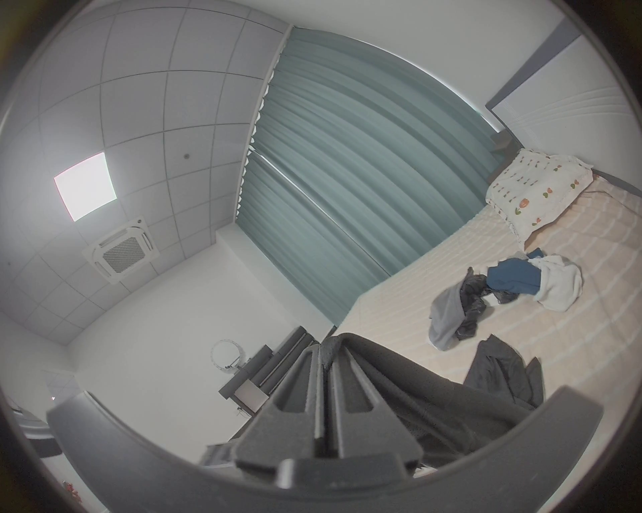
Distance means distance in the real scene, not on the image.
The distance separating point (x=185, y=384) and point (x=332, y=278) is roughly 289 cm.
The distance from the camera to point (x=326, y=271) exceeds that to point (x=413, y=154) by 129 cm.
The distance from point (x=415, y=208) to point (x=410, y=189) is 18 cm.
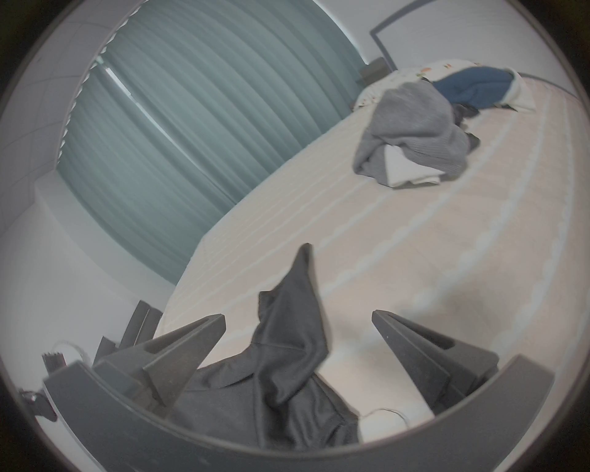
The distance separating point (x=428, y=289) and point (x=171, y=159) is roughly 172 cm.
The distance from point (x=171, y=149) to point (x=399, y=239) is 166 cm.
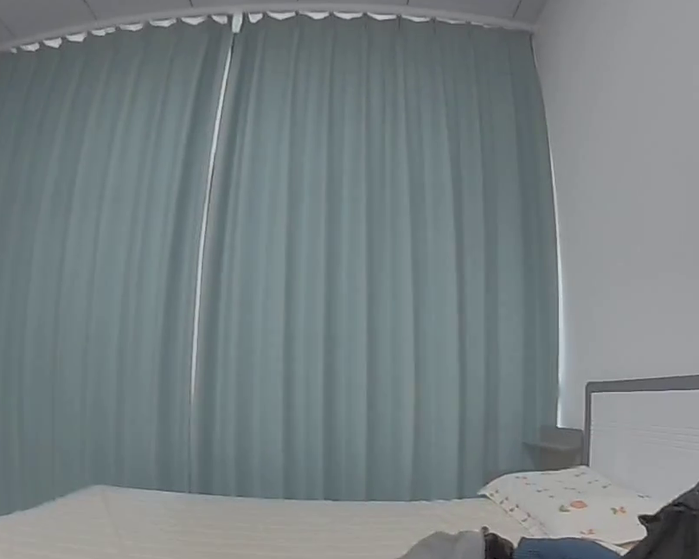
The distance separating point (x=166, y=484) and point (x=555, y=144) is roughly 250 cm.
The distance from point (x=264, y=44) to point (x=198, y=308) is 150 cm.
